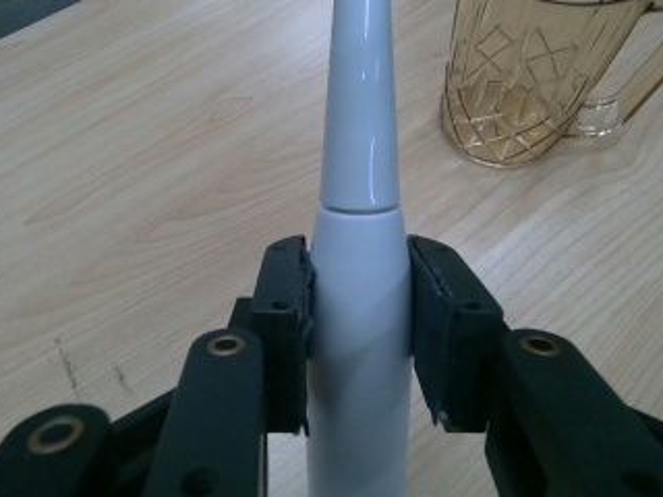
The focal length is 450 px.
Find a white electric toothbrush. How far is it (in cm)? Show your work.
Location: (361, 365)
Edge pixels: (311, 248), (407, 248)
Size in pixels = 407 - 311 = 96 px
True size ≈ 2.0 cm
Depth = focal length * true size / size in pixels = 450 * 2.0 / 96 = 9.4 cm
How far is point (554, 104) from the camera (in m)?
0.21
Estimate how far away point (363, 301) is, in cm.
9.1
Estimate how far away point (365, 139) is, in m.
0.09
